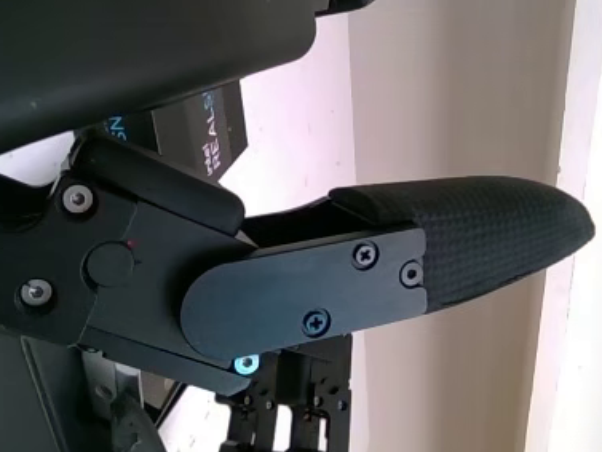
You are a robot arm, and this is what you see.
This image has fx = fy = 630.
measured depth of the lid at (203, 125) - 232 mm
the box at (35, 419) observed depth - 168 mm
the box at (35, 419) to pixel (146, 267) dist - 111 mm
